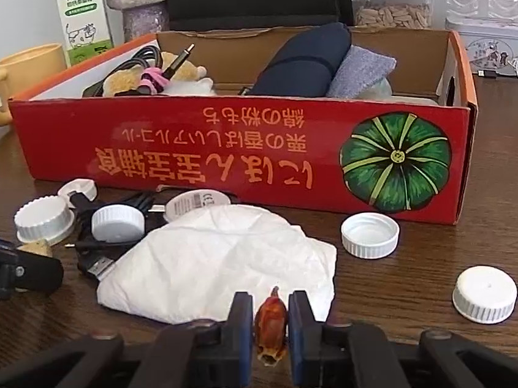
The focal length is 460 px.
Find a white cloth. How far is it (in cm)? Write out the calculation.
Position in the image: (184, 273)
Edge pixels: (112, 265), (335, 261)
Span in the image = sqrt((335 - 112)^2 + (265 - 261)^2) = 223 px
Physical span ≈ 11.2 cm
Distance = focal length * physical span / span in the image = 460 * 11.2 / 223 = 23.1 cm
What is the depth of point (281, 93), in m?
0.32
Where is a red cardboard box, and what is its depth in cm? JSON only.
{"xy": [335, 155], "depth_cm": 24.3}
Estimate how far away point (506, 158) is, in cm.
30.8
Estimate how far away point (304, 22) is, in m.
0.57
